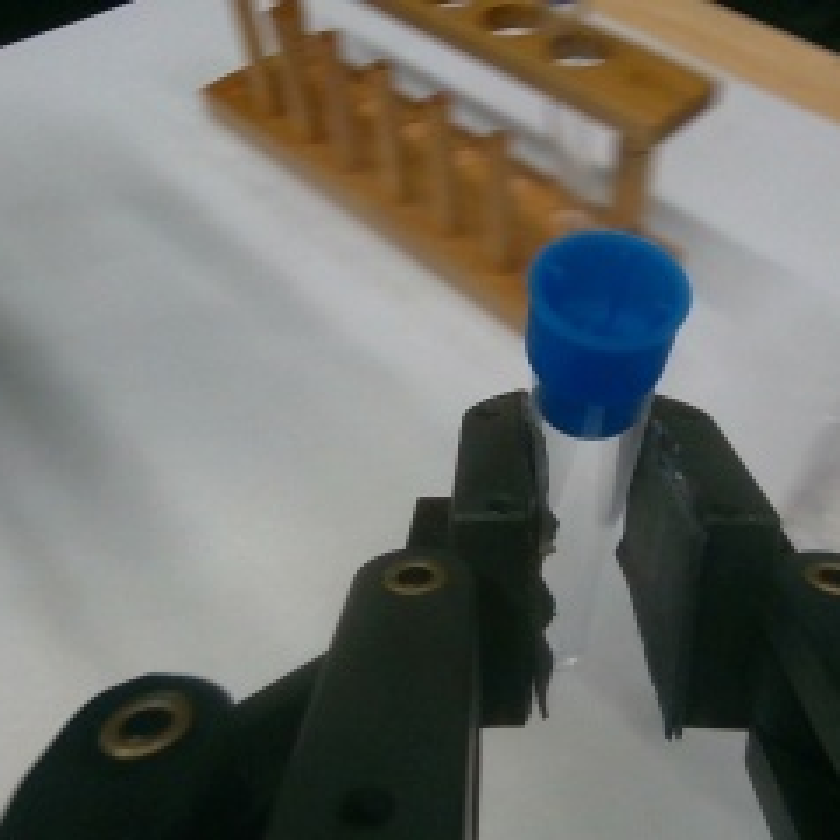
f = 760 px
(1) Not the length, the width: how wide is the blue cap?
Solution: 12 mm.
